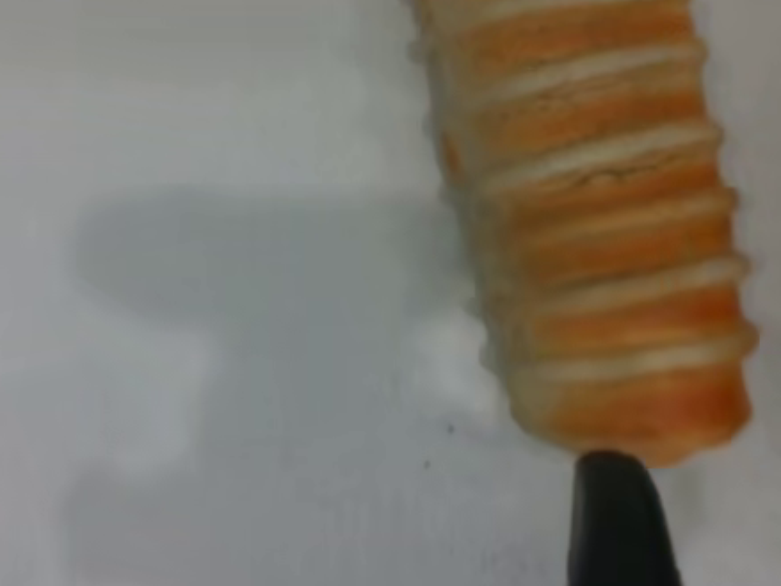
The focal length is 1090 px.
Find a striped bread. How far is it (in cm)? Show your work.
Pixel: (579, 134)
Edge pixels: (451, 183), (718, 127)
Apparent size = √((718 − 451)² + (183 − 127)²) = 273 px
Actual size ≈ 6.4 cm
Distance from the camera = focal length × actual size / apparent size = 1090 × 6.4 / 273 = 25.6 cm
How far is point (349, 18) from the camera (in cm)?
27.4
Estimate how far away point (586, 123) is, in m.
0.240
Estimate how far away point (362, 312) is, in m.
0.270
